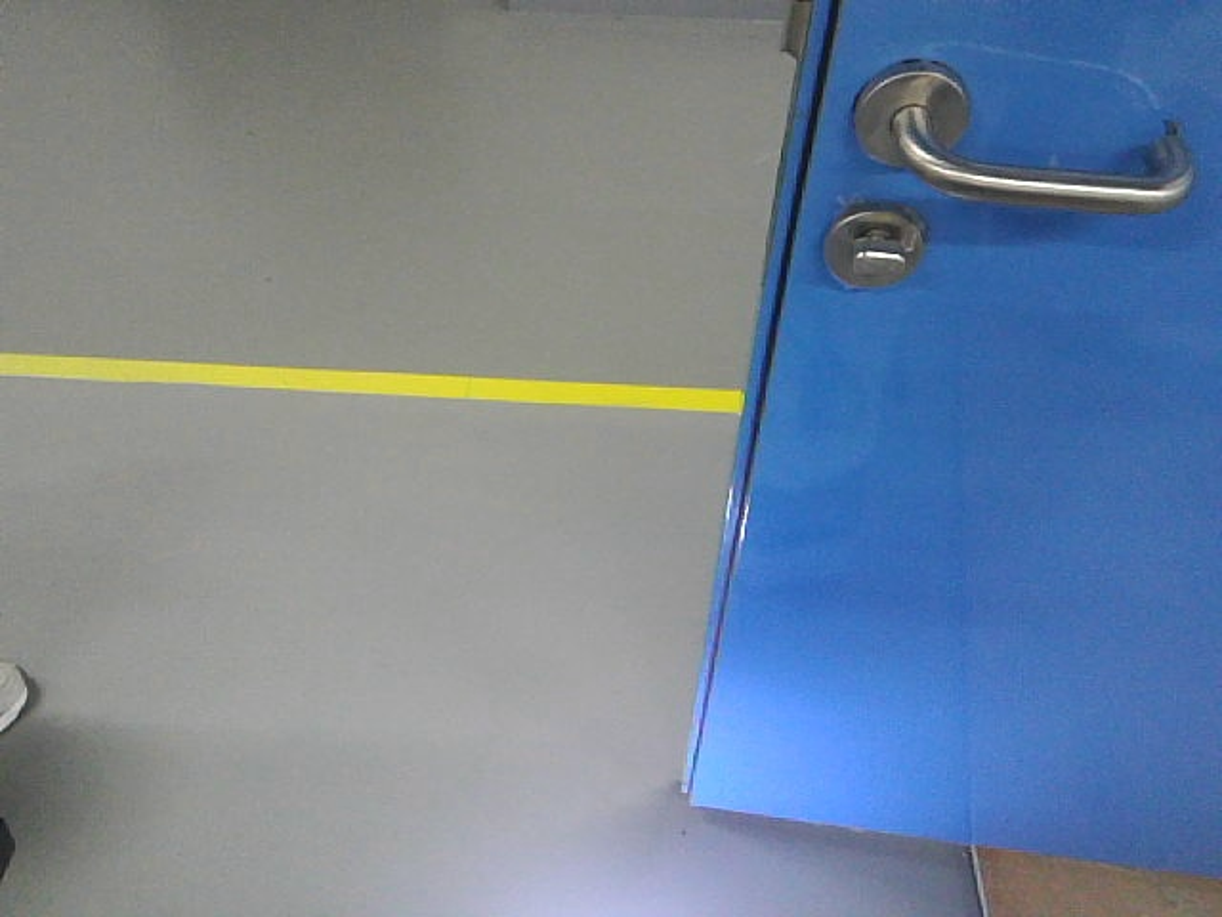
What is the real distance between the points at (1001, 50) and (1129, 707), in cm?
67.9
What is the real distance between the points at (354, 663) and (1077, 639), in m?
1.002
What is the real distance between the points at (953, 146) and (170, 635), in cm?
136.2
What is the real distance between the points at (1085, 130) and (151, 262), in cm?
198.9
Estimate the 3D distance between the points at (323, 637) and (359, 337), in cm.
66.5
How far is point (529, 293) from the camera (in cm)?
192.8
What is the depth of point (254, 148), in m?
2.398
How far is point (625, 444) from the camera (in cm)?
168.0
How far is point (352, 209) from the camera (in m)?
2.082
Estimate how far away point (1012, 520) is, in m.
0.701
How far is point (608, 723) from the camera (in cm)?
134.4
